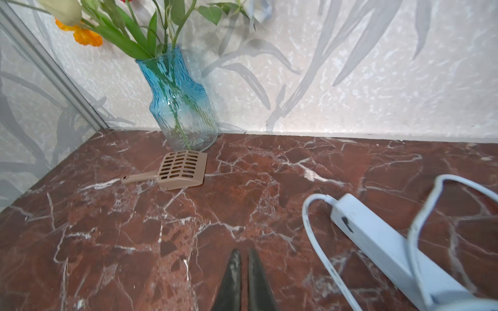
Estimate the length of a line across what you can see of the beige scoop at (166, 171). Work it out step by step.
True size ≈ 19.1 cm
Opposite edges: (123, 177), (205, 166)
Size in pixels = √((205 − 123)² + (177 − 166)²) = 83 px
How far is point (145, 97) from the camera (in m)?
0.49
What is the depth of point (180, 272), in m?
0.25
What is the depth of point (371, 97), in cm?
33.6
